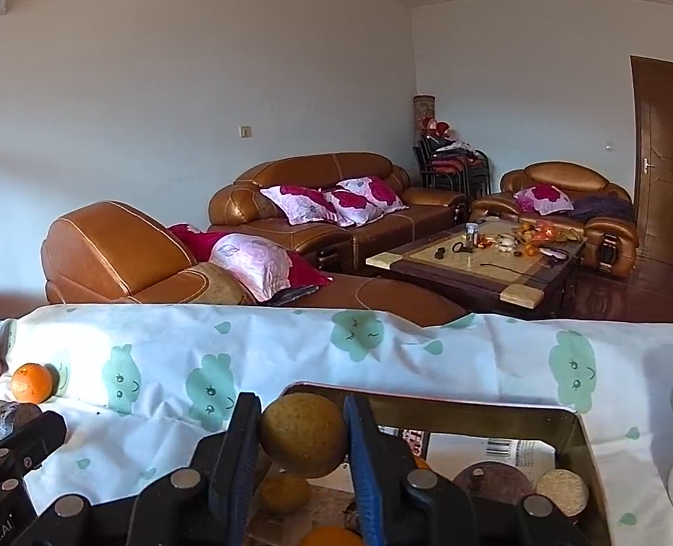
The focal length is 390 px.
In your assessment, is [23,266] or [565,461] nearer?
[565,461]

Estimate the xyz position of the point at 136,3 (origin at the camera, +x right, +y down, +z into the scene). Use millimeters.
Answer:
(-1279, -1881, 1908)

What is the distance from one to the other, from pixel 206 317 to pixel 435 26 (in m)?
4.92

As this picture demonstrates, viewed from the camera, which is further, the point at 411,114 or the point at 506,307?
the point at 411,114

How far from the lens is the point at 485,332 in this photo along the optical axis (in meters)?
0.28

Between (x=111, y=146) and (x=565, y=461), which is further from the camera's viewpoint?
(x=111, y=146)

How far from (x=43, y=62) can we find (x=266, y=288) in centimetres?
202.4

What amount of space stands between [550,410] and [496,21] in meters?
4.74

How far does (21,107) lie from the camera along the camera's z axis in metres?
1.56

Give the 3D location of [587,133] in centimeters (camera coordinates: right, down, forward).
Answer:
(265.5, -150.2, 326.9)

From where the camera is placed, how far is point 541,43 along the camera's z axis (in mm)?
3263

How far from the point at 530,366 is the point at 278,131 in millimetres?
3089

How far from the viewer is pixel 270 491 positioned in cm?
19.3

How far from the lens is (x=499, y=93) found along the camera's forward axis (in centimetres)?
375.2

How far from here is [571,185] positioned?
3190 mm

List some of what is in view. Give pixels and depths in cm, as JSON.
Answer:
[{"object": "round brown fruit", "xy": [302, 435], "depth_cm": 10.3}, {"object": "open cardboard box", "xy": [577, 438], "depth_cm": 19.5}]

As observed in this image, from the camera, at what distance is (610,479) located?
0.19m

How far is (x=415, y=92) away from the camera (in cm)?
434.4
